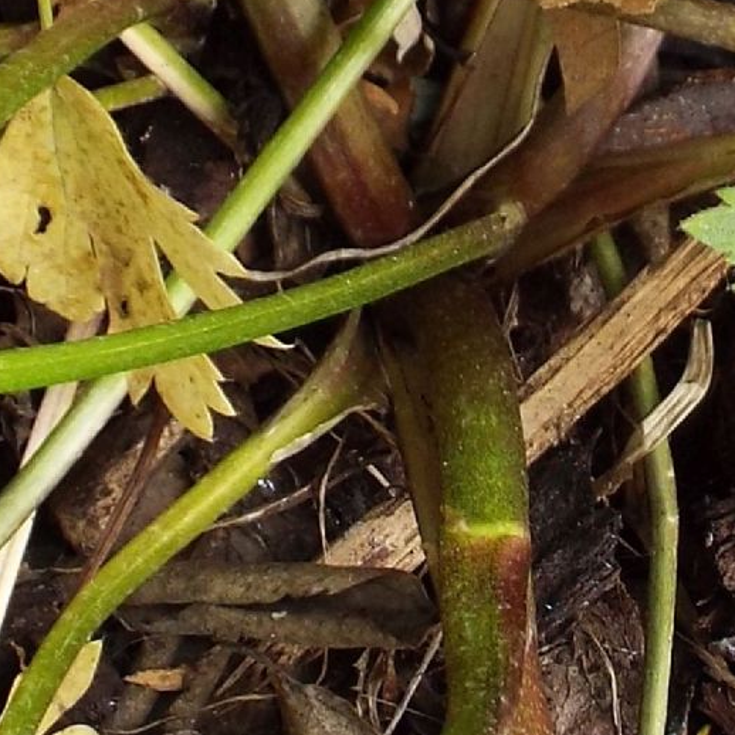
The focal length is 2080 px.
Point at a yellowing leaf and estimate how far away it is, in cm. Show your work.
Location: (100, 236)
Edge pixels: (16, 117), (229, 413)
Span in pixels = sqrt((229 - 16)^2 + (413 - 117)^2) = 365 px
True span: about 3.9 cm
Distance from the camera = focal length * true span / span in pixels = 2080 * 3.9 / 365 = 22.2 cm
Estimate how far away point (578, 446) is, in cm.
26.0
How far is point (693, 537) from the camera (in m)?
0.26
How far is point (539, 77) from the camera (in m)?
0.25
